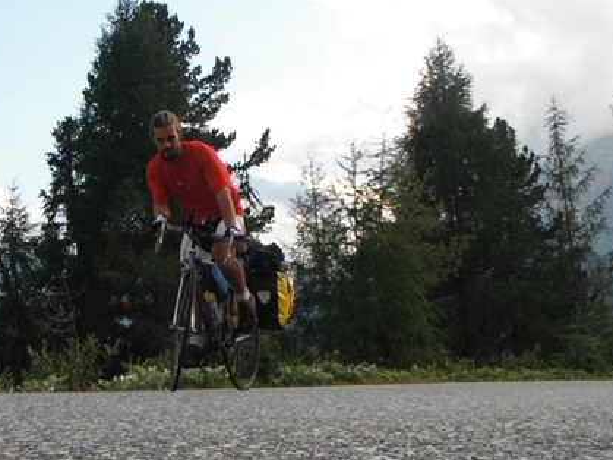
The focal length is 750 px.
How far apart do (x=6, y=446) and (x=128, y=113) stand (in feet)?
75.9

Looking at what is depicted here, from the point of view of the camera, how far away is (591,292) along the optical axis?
3017cm

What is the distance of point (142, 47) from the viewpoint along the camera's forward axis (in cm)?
2541

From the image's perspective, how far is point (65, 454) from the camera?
3.21 metres

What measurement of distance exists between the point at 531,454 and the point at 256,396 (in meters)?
4.12

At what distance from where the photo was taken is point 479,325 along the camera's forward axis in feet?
101

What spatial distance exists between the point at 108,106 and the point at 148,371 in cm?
1782

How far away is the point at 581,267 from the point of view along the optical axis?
1379 inches

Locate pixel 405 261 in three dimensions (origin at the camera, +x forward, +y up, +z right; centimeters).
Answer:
(1886, -79, 246)

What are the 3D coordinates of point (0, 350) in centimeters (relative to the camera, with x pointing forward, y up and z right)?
(2794, -461, -1171)

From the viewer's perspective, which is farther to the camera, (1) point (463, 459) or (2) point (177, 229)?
(2) point (177, 229)

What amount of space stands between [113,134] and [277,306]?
19.2m

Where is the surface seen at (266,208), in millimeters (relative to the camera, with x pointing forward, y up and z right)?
(29521, 832, -1583)

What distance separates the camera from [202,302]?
7975 mm

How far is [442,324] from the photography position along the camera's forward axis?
3047cm

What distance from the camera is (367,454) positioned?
3407mm

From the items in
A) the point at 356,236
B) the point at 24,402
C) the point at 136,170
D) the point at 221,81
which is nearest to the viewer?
the point at 24,402

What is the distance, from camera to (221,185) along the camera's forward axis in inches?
285

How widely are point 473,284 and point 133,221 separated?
14682 mm

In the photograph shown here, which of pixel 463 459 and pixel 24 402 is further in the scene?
pixel 24 402

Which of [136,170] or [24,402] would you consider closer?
[24,402]

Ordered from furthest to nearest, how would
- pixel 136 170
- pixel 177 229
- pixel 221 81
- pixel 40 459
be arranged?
pixel 221 81 → pixel 136 170 → pixel 177 229 → pixel 40 459

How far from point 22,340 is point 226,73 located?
43.4ft
